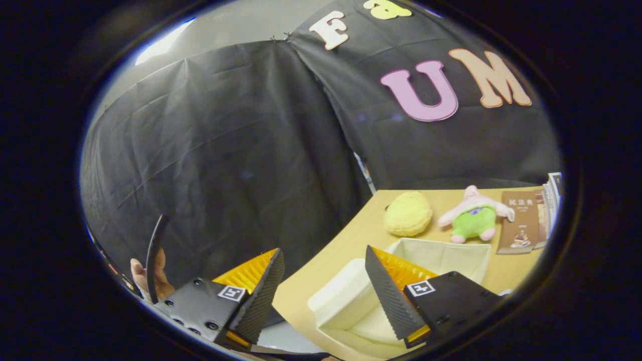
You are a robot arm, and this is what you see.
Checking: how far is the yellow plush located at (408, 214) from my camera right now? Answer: about 0.481 meters
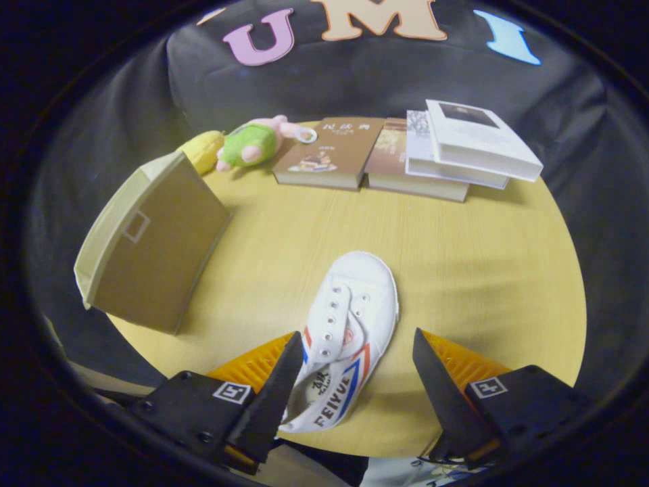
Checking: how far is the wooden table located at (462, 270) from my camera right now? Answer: about 0.245 meters
